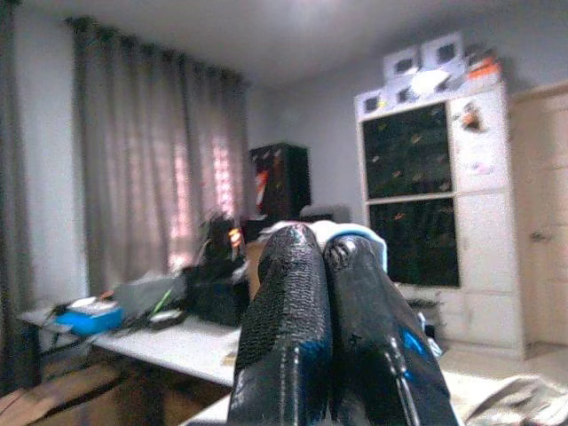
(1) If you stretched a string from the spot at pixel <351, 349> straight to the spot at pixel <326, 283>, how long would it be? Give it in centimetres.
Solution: 1.4 centimetres
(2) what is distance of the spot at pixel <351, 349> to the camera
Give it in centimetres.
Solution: 6.3 centimetres
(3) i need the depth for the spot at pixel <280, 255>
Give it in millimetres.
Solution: 78 millimetres
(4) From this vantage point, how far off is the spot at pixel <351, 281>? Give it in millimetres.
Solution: 71 millimetres
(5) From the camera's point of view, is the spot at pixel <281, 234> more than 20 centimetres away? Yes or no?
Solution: no
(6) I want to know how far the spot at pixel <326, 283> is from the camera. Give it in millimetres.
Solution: 73 millimetres
